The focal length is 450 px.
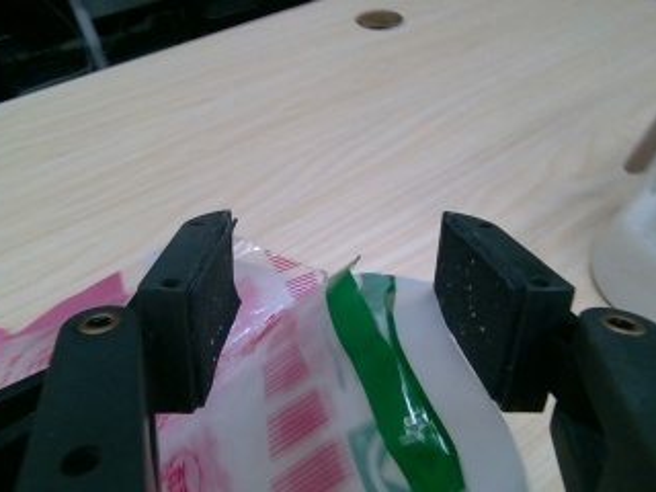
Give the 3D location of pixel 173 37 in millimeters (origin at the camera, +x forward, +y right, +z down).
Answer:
(1802, -640, -860)

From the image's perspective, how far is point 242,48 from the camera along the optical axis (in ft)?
1.432

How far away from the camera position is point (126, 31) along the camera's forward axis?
5.957 ft

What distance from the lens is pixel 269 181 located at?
0.307 meters

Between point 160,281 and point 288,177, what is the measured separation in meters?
0.240

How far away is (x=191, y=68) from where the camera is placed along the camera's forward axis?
413mm

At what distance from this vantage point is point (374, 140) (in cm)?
33.4

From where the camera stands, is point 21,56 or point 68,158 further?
point 21,56

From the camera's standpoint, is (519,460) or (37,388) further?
(519,460)

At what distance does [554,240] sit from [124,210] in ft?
0.893

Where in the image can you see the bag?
(324, 408)

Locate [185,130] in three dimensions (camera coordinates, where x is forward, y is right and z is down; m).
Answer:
(0.349, -0.114, -0.092)

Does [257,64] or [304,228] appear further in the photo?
[257,64]

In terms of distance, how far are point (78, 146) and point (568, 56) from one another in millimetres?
428

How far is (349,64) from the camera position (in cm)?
40.8

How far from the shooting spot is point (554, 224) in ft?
0.908

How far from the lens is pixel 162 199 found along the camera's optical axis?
0.974ft

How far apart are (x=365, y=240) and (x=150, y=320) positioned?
0.203 meters
